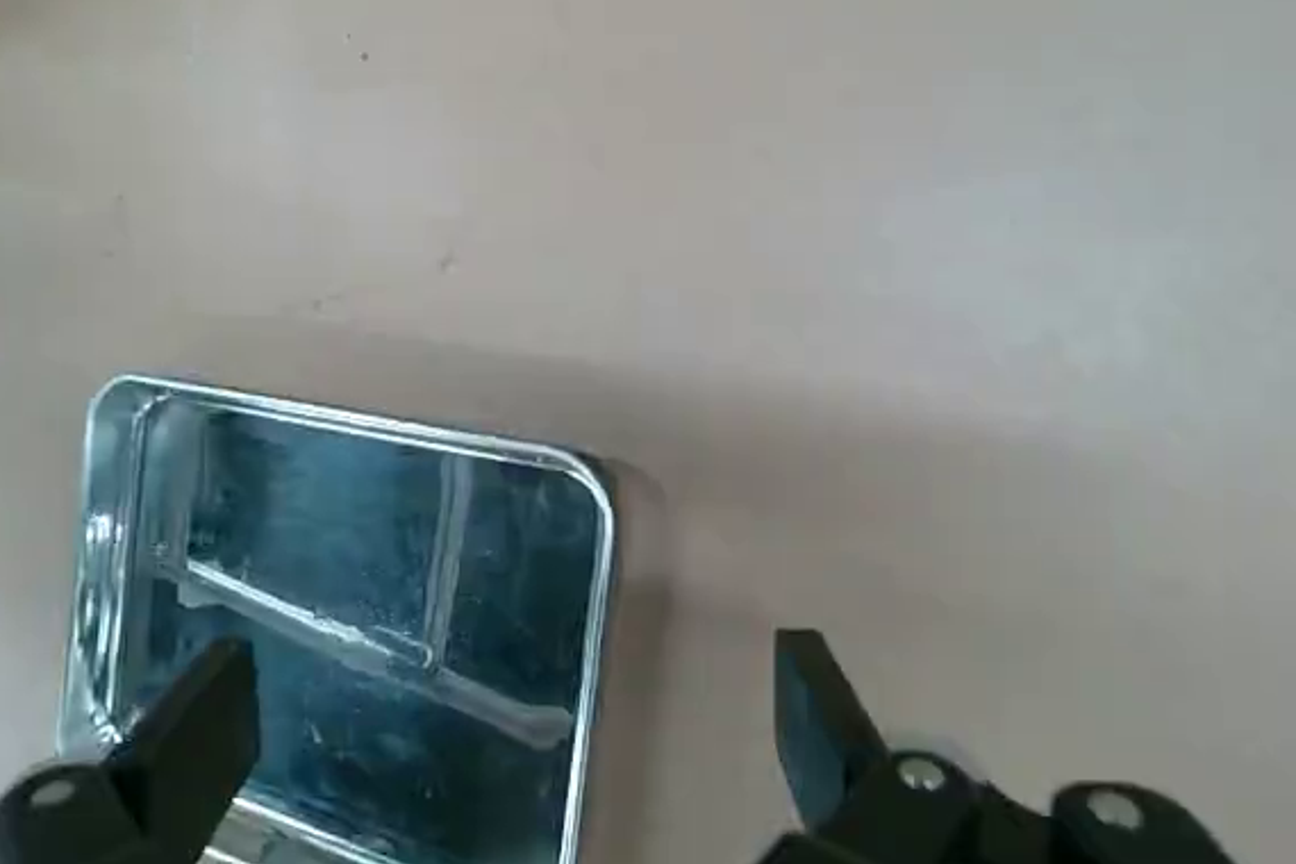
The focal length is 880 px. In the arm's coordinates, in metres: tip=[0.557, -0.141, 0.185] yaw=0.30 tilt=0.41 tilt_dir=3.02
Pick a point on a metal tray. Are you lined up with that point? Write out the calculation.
Metal tray: at (410, 574)
Spot straight below the gripper: (733, 497)
Gap right in the picture ≈ -0.136 m
Gap up in the picture ≈ -0.038 m
Picture right, in the arm's axes = (cos(yaw), sin(yaw)) = (cos(0.30), sin(0.30)) = (0.955, 0.296)
Picture up, in the arm's axes = (-sin(yaw), cos(yaw)) = (-0.296, 0.955)
Move = gap right × picture right + gap up × picture up = -0.136 × (0.955, 0.296) + (-0.038) × (-0.296, 0.955) = (-0.119, -0.077) m
New position = tip + move = (0.557, -0.141) + (-0.119, -0.077) = (0.438, -0.218) m
Distance to move = √((-0.119)² + (-0.077)²) = 0.142 m
Lined up (within 0.02 m)? 0.142 ≥ 0.02, so no
